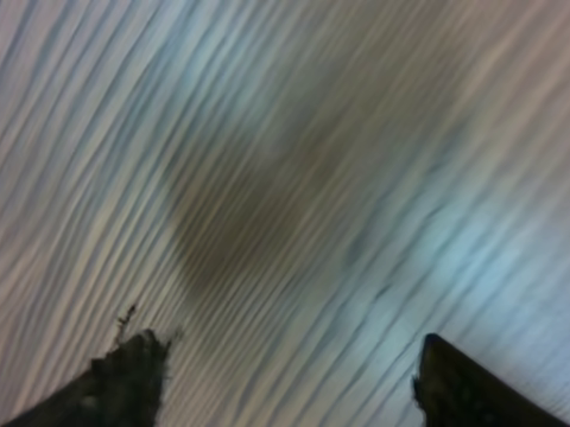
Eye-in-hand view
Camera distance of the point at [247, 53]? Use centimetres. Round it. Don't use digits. Thirteen centimetres.
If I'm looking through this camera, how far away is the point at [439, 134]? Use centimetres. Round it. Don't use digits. Fourteen centimetres.
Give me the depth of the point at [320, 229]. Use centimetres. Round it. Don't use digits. Fifteen centimetres.
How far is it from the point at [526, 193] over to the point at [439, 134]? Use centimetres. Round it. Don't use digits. Four centimetres.
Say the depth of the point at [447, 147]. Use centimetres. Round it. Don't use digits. Fourteen centimetres.
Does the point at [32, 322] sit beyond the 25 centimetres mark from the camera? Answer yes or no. No.
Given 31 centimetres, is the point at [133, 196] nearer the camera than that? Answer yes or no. Yes.
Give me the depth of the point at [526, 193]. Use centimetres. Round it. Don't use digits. Fourteen centimetres.
